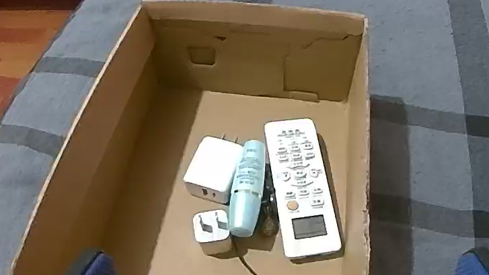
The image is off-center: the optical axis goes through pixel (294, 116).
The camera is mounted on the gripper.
1. What is the camera-relative position of the white remote control, in millimetres, with the axes x right, y down, z forward?
(8, 31, 370)
